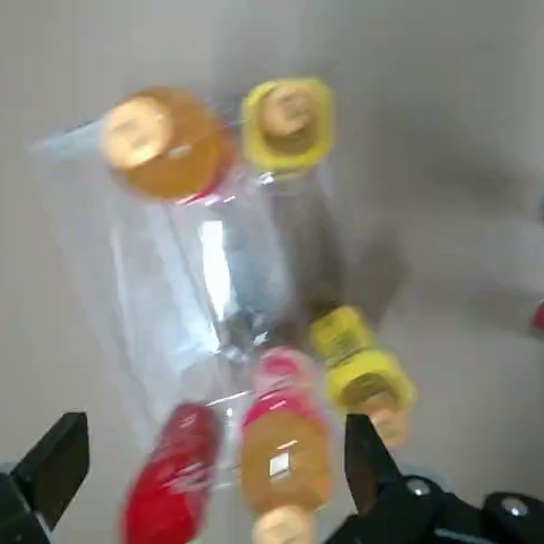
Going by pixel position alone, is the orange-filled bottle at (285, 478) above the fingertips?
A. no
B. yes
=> A
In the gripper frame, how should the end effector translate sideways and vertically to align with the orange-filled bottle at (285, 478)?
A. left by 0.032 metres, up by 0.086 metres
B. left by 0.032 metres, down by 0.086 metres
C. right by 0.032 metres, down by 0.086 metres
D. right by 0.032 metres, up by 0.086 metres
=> C
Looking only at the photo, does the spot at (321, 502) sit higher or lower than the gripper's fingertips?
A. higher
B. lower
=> B
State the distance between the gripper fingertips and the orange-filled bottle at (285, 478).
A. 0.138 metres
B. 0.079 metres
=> A
